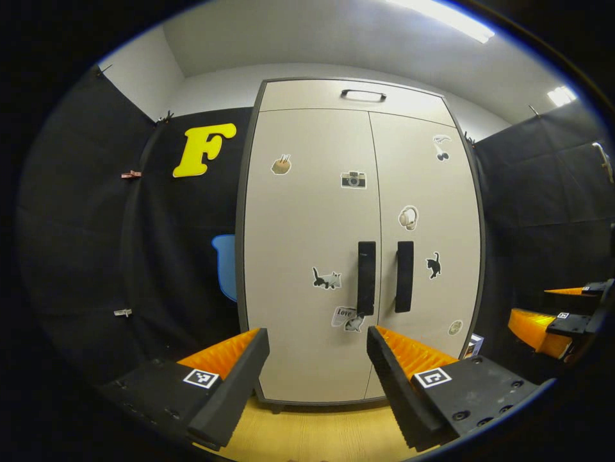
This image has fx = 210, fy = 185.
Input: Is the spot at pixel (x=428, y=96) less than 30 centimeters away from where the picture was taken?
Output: No
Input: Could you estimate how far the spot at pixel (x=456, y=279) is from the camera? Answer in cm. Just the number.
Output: 32.2
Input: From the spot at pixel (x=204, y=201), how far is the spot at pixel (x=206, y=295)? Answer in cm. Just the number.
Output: 42.9
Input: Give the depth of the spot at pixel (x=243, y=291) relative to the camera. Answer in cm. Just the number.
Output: 35.6
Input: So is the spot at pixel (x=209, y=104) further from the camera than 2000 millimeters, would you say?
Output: No
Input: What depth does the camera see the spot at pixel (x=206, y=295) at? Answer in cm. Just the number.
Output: 71.8
